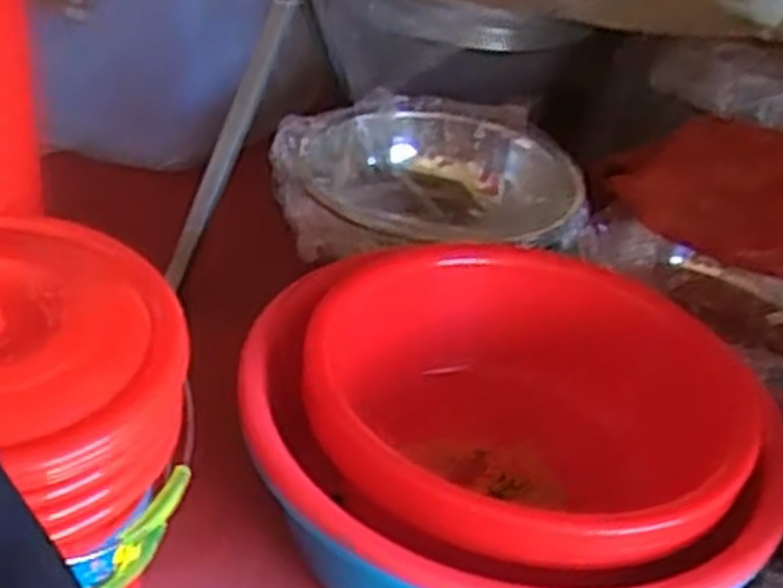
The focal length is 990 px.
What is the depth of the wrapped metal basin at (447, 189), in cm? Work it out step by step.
Edge pixels: (273, 183), (578, 168)
Physical size ≈ 42.6 cm
Size in the image = √((578 − 273)² + (183 − 168)²) = 305 px
Distance = focal length × physical size / size in the image = 990 × 42.6 / 305 = 138.3 cm
